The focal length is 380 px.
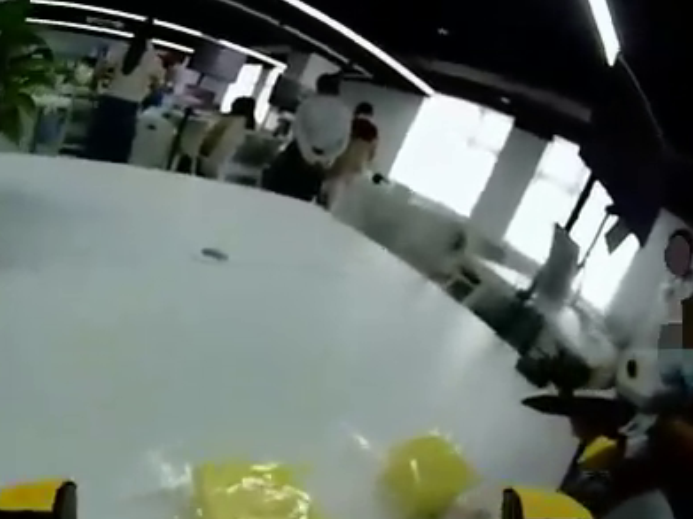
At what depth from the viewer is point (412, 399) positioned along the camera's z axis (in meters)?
0.45

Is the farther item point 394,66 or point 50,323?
point 394,66

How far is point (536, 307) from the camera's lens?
0.92 metres

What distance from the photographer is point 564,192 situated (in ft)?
12.26

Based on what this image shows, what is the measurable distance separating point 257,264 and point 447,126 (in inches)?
186.71

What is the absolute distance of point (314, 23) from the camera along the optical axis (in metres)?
4.21

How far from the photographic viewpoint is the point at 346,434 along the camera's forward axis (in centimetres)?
33.7

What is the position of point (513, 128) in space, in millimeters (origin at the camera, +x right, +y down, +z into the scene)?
(2108, -1668, 4178)

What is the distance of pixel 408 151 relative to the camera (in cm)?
505.0

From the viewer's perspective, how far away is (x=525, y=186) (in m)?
4.05

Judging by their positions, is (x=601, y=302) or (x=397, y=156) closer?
(x=601, y=302)

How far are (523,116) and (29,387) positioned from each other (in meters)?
4.96

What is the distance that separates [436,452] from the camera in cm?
30.6

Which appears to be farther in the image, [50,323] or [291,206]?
[291,206]

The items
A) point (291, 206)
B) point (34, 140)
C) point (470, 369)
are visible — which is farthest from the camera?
point (34, 140)

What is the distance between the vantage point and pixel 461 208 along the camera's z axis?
4.52 metres

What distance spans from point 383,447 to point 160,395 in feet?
0.72

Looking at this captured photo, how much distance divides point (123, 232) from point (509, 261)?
4.00 meters

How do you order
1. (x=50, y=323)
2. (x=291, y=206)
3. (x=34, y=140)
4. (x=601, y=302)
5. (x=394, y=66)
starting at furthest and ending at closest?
1. (x=394, y=66)
2. (x=601, y=302)
3. (x=34, y=140)
4. (x=291, y=206)
5. (x=50, y=323)

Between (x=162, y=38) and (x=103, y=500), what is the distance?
20.753 feet

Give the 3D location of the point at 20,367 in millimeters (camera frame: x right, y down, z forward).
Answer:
(-262, 80, 209)

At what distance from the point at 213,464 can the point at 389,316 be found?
50.1 centimetres

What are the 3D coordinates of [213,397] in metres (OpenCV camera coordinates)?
(-0.116, 0.122, 0.301)
